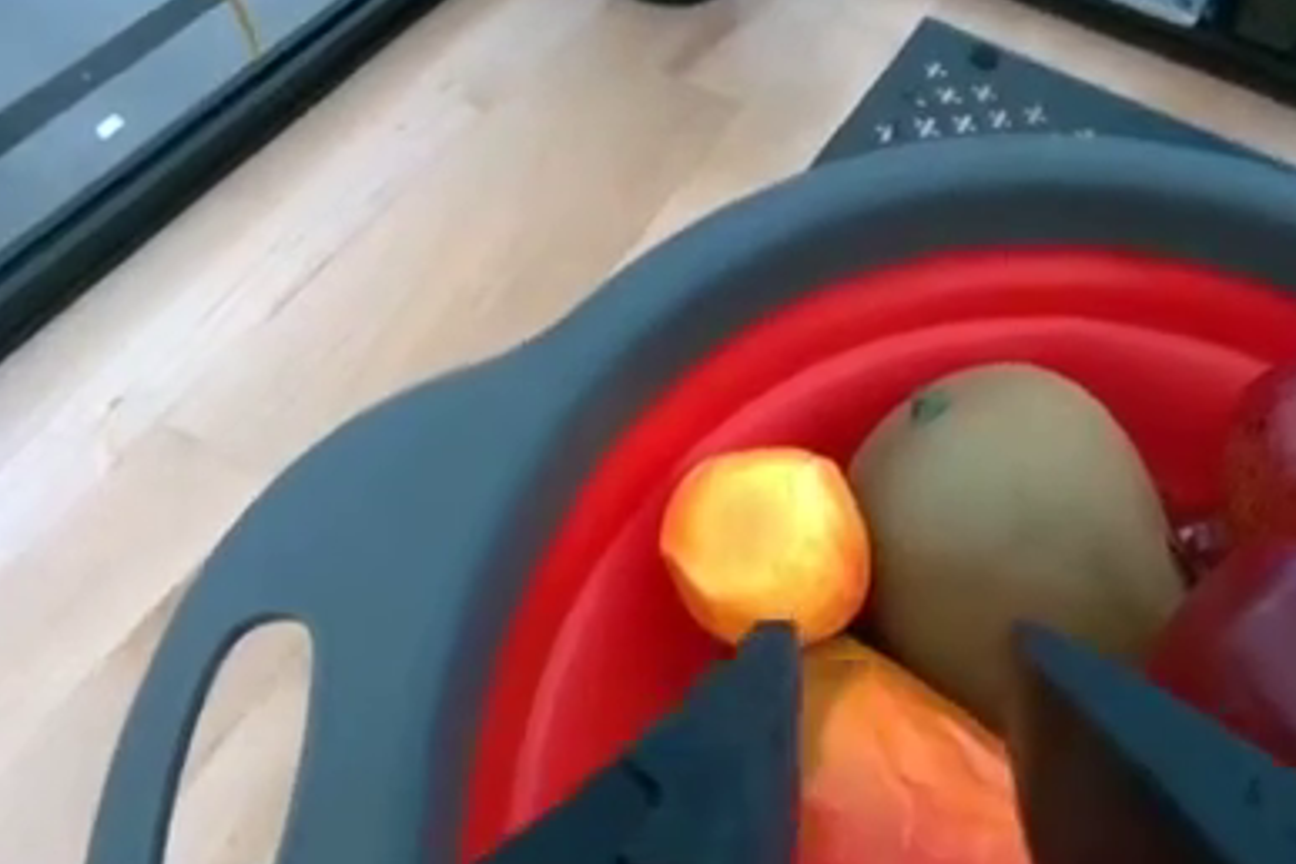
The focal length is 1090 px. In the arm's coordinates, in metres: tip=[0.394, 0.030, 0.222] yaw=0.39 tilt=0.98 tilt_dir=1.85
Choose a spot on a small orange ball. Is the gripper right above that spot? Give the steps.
Small orange ball: at (765, 540)
Where the gripper would land: (837, 781)
Error right in the picture ≈ -0.011 m
Error up in the picture ≈ 0.026 m
Picture right, in the arm's axes = (cos(yaw), sin(yaw)) = (cos(0.39), sin(0.39)) = (0.925, 0.380)
Picture up, in the arm's axes = (-sin(yaw), cos(yaw)) = (-0.380, 0.925)
Move = error right × picture right + error up × picture up = -0.011 × (0.925, 0.380) + 0.026 × (-0.380, 0.925) = (-0.020, 0.020) m
Goal = tip + move = (0.394, 0.030) + (-0.020, 0.020) = (0.374, 0.050) m
Distance to move = √((-0.020)² + 0.020²) = 0.028 m
Lined up (within 0.02 m)? 0.028 ≥ 0.02, so no
